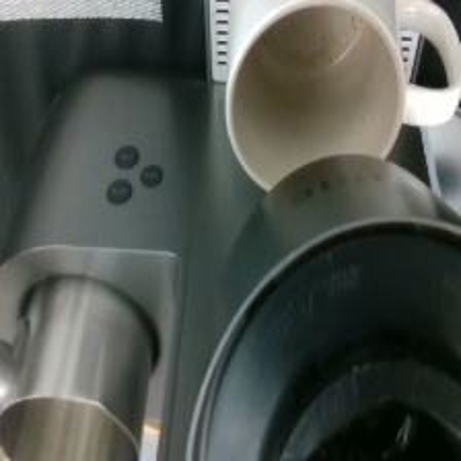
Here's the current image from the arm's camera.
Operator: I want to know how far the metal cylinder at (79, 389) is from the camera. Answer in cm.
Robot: About 29.3 centimetres
